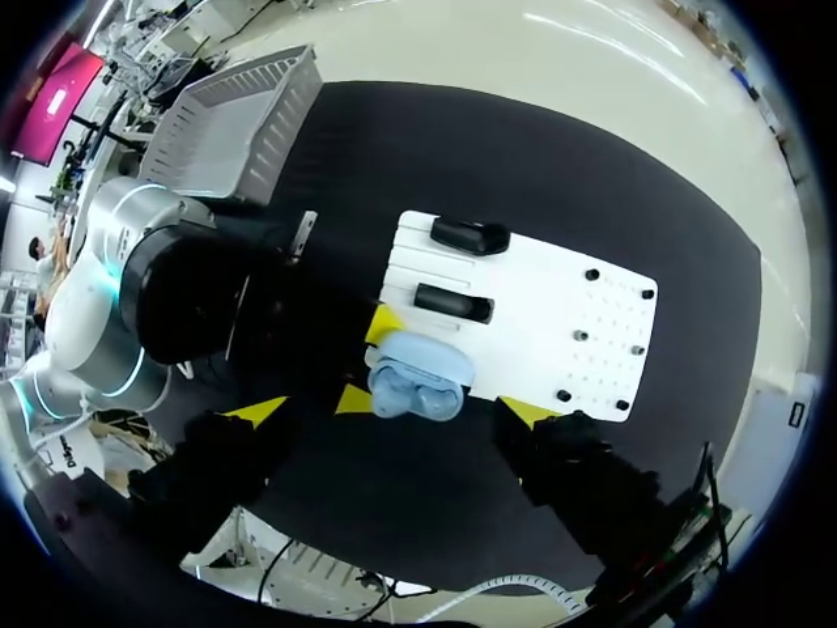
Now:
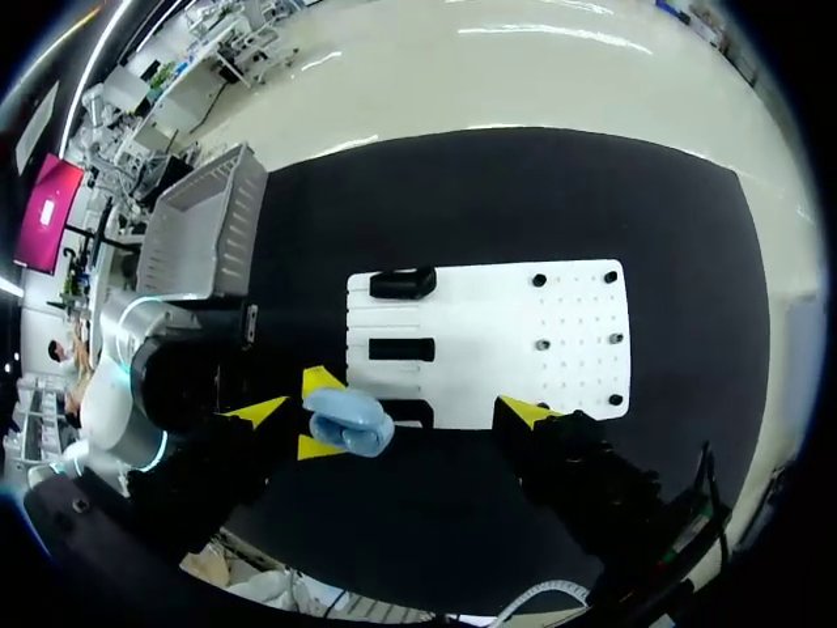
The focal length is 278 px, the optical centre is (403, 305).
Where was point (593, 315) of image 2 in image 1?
[625, 323]
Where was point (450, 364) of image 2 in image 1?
[494, 330]
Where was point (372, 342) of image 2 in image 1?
[421, 287]
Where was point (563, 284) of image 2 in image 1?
[609, 286]
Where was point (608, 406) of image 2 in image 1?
[615, 409]
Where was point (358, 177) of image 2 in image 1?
[431, 114]
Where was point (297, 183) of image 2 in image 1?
[356, 102]
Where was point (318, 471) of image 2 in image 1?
[312, 418]
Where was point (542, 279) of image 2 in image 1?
[595, 274]
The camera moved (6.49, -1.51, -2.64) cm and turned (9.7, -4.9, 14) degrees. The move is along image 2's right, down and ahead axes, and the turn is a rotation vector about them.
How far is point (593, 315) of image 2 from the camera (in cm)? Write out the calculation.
Same point in image 1: (625, 323)
Lens distortion: too large to triangulate
Depth by eye ≈ 22.2 cm
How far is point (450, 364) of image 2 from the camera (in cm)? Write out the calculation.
Same point in image 1: (494, 330)
Lens distortion: small
Without the rotation = (494, 330) rotated by (-9.7, 4.9, -14) degrees = (533, 352)
Parallax in x = 533 − 450 = 83 px
Pixels from centre = 533 − 403 = 130 px
Depth = (focal length × move right − pixels from centre × move ahead) / parallax = (278 × 6.49 − 130 × (-2.64)) / 83 = (1804.22 − (-343.2)) / 83 = 2147.42 / 83 = 25.9 cm
